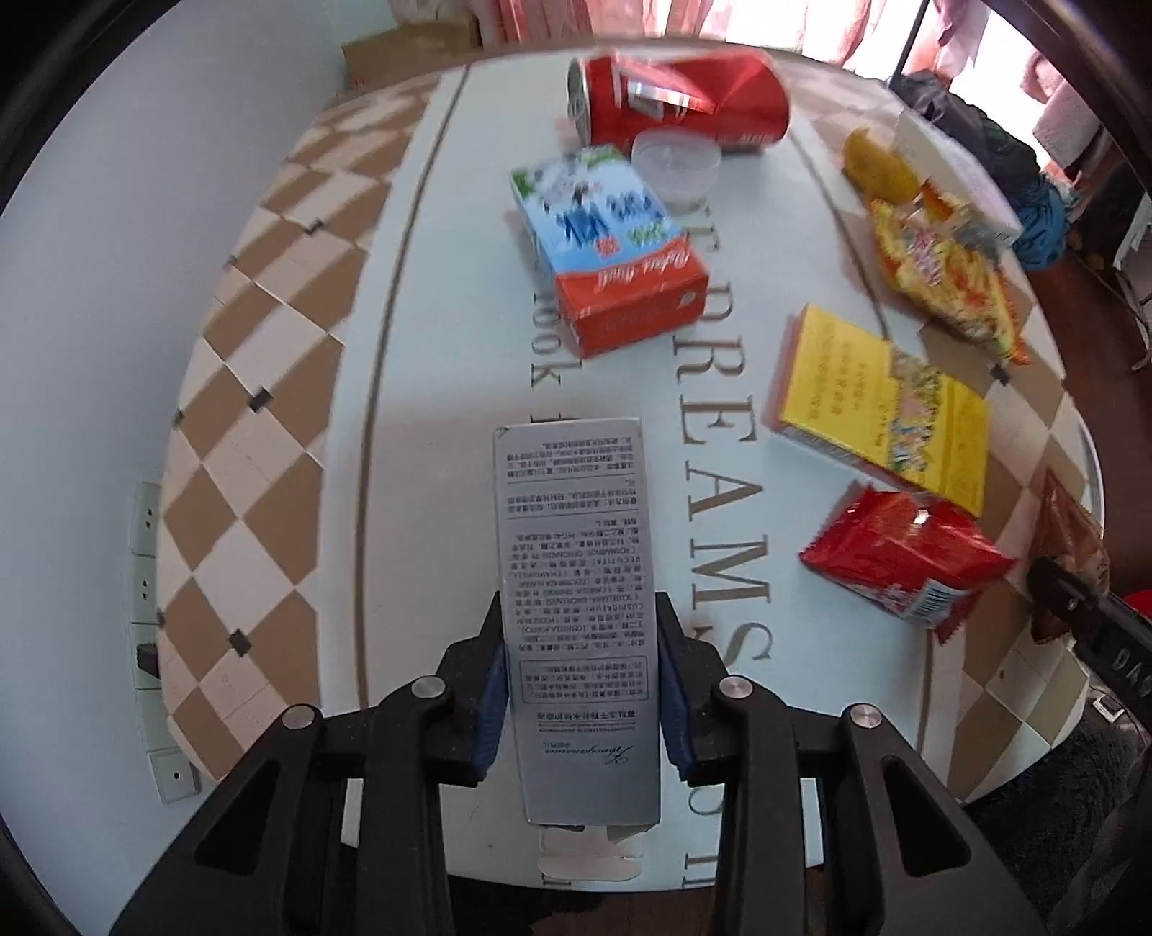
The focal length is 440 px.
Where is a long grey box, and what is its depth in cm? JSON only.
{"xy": [573, 569], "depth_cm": 9.1}
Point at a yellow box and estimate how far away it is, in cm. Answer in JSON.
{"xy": [879, 404], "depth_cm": 14.3}
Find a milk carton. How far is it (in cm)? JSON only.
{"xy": [613, 253], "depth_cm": 14.3}
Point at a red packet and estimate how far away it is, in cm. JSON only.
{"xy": [908, 562], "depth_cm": 12.2}
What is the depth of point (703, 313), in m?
0.16
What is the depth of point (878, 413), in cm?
14.2
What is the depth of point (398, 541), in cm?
15.6
